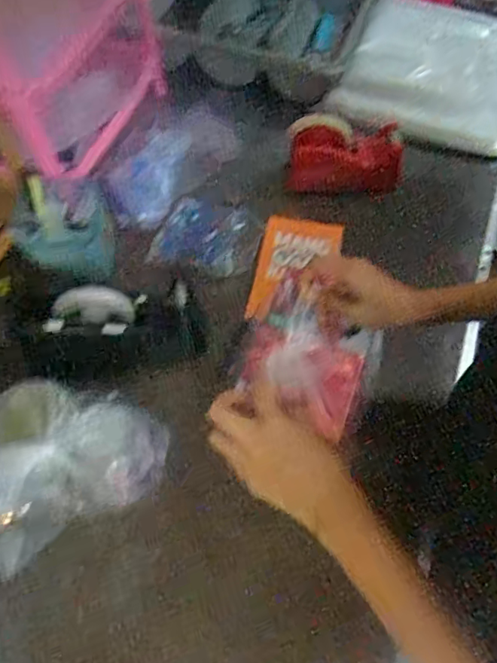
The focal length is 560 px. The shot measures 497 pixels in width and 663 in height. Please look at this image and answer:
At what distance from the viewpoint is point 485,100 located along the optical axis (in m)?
0.803

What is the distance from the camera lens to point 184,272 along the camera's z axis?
691 millimetres

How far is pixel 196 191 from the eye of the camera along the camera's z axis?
775mm

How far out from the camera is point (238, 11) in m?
0.948

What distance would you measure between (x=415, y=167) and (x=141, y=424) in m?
0.546

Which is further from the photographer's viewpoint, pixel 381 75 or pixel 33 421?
pixel 381 75

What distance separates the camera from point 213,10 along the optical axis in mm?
885

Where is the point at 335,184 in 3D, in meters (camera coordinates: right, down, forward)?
(0.119, -0.202, 0.745)

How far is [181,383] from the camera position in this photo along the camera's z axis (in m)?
0.615

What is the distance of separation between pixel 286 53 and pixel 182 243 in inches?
14.60

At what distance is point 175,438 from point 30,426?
14.0 centimetres

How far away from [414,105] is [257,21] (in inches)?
12.19

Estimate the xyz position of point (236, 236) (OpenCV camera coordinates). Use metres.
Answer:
(-0.015, -0.125, 0.729)

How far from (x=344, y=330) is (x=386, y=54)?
1.634 feet

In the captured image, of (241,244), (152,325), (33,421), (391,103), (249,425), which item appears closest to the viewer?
(249,425)

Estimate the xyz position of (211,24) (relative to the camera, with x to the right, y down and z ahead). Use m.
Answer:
(-0.059, -0.493, 0.869)

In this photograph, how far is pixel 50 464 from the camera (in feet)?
1.682

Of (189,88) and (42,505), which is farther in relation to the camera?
(189,88)

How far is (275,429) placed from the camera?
0.461m

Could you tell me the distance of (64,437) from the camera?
1.745 feet

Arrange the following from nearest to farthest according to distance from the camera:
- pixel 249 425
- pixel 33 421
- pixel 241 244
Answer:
pixel 249 425, pixel 33 421, pixel 241 244
